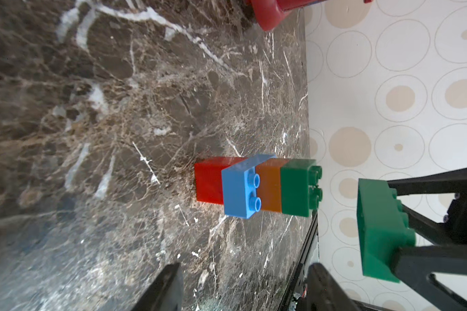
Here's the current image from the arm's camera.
The fingertips would come level with the lime green brick @ x=301, y=174 after a forward move of 6.7cm.
From the fingertips, the distance to the lego @ x=382, y=220 comes to 8.8cm.
For the fingers to line up with the lime green brick @ x=301, y=174, the hand should shift 4.0cm to the right.
